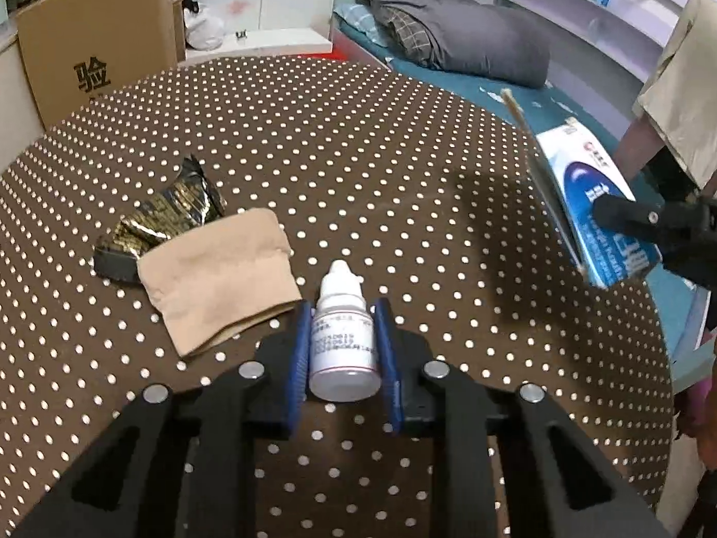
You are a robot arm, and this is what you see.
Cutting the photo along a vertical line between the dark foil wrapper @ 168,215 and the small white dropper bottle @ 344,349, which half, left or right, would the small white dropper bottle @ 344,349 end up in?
Right.

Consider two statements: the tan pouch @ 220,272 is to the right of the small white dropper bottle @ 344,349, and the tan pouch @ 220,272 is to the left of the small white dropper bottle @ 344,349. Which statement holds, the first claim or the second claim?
The second claim.

